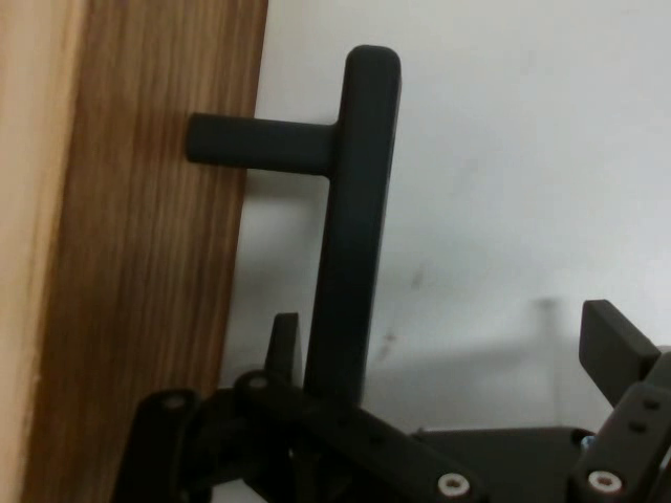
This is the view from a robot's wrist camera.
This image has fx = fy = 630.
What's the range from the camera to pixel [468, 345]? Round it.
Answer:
21cm.
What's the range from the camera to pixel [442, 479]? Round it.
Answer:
10cm.
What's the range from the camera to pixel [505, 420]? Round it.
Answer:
21cm.
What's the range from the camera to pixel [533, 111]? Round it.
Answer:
21cm.
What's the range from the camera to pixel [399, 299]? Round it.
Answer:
22cm.
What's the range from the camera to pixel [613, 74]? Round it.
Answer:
21cm.
